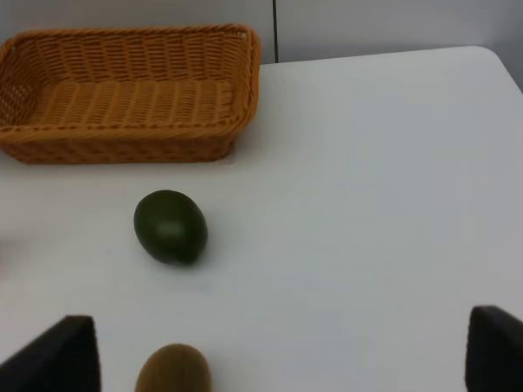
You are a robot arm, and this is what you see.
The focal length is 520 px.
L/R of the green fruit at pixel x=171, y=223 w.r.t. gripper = Left
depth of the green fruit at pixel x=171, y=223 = 43.0cm
